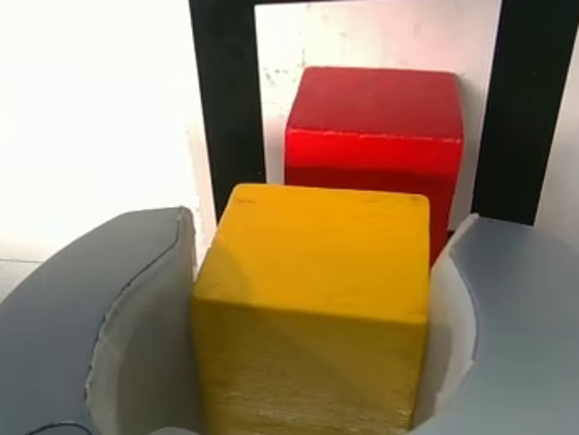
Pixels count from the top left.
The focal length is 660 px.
Estimate the camera's range to the yellow cube seen at <315, 317>. Answer in centimeters. Roughly is fine. It may not be in the frame, in which case answer not visible.
11

Quick one: depth of pixel <308, 64>? Answer in centimeters. Roughly is fine.
19

depth from camera for pixel <196, 139>
Answer in centimeters. Roughly is fine.
20

Where in the image can you see the red cube? It may not be in the frame, in which case answer not visible.
<375, 141>

